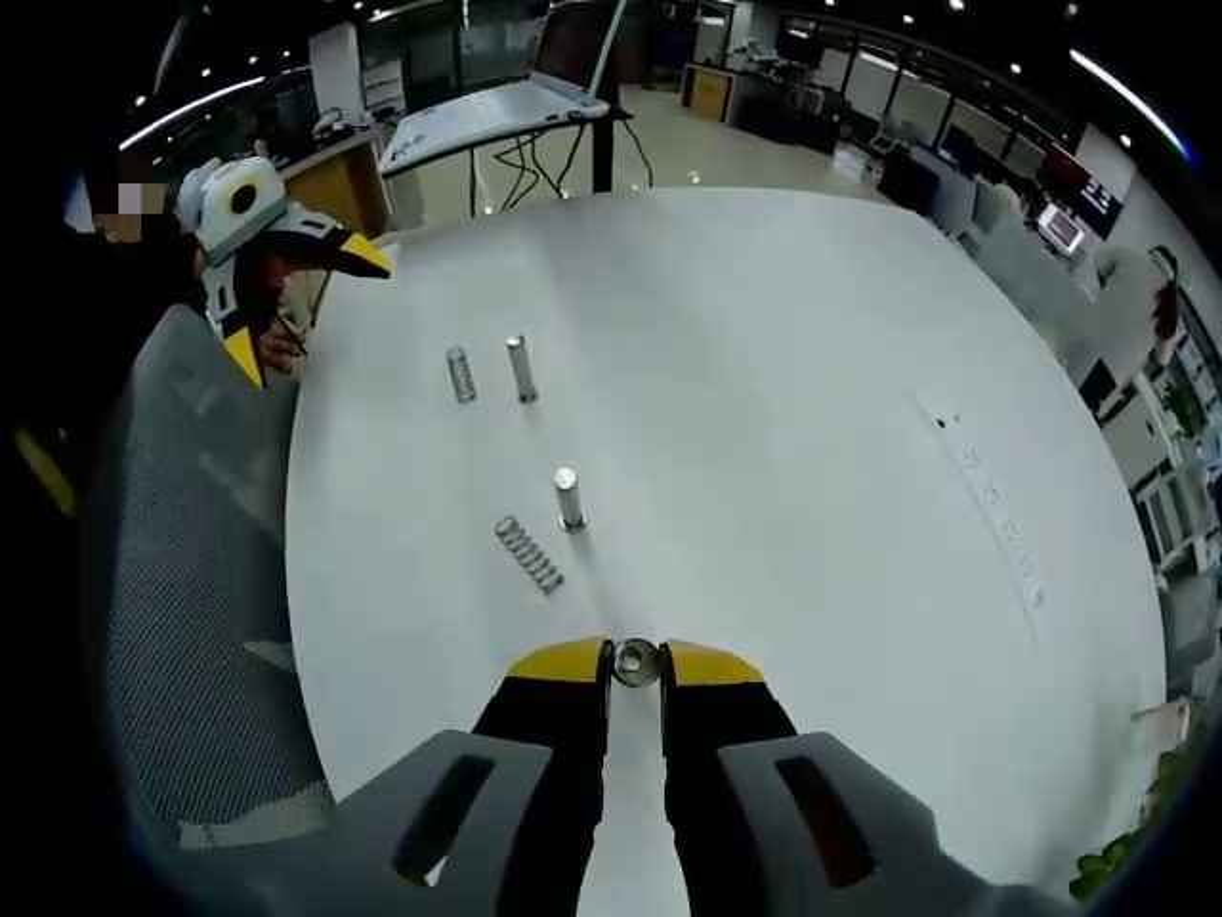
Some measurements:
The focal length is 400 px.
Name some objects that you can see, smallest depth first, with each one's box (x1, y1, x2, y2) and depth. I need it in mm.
metal spring: [495, 516, 563, 596]; 245 mm
metal spring: [447, 346, 475, 403]; 298 mm

